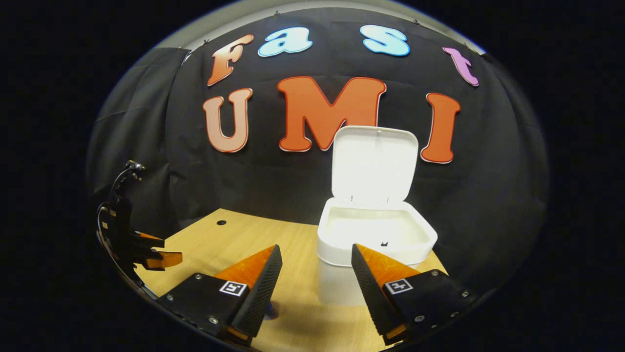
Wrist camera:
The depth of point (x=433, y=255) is 40.4 centimeters.
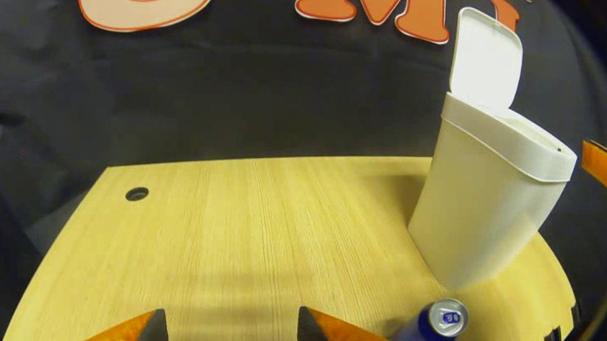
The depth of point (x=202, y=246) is 34.5 centimeters.
